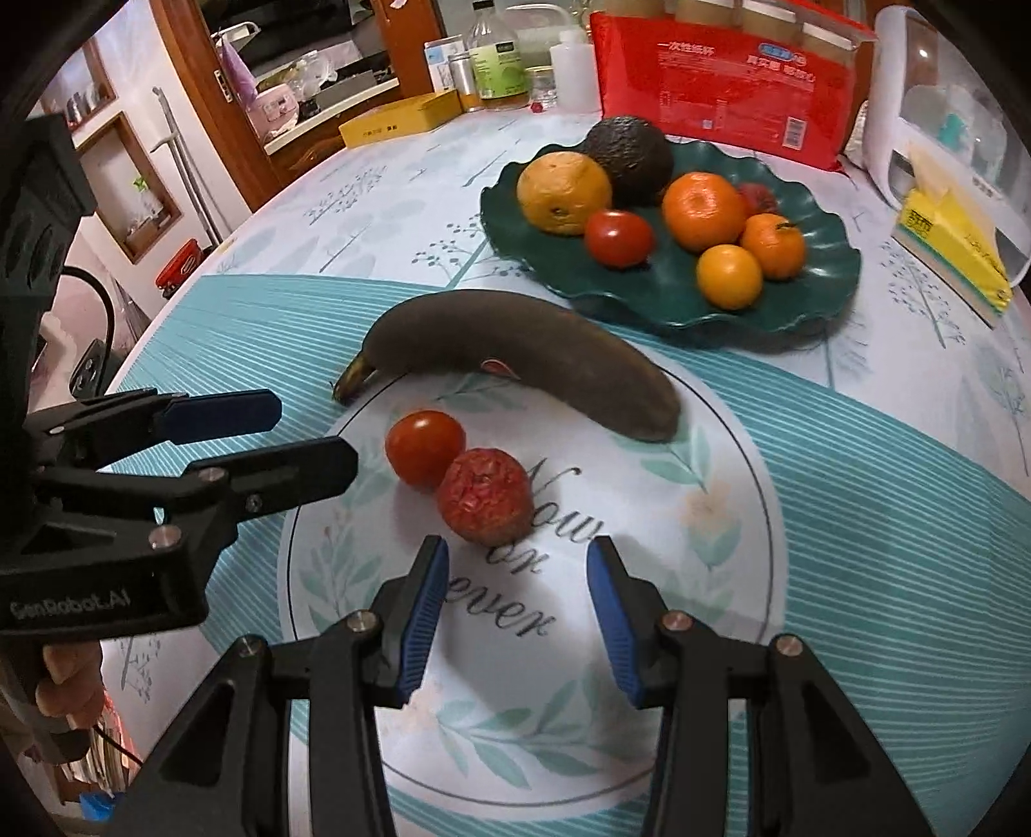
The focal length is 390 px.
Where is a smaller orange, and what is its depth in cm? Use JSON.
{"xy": [771, 236], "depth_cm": 15.0}
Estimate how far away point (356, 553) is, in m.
0.142
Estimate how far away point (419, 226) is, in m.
0.257
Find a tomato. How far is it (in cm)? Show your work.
Position in the image: (424, 443)
Opposite edges: (399, 477), (445, 413)
Size in the image = √((445 − 399)² + (477 − 413)²) = 79 px
Actual size ≈ 2.9 cm
Distance = focal length × actual size / size in the image = 390 × 2.9 / 79 = 14.3 cm
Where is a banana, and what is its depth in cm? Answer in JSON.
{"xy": [528, 338], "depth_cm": 14.5}
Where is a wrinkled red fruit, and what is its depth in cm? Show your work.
Position in the image: (484, 498)
Opposite edges: (479, 448), (489, 546)
Size in the image = √((489 − 479)² + (546 − 448)²) = 99 px
Actual size ≈ 3.2 cm
Distance = focal length × actual size / size in the image = 390 × 3.2 / 99 = 12.6 cm
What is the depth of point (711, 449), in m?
0.139
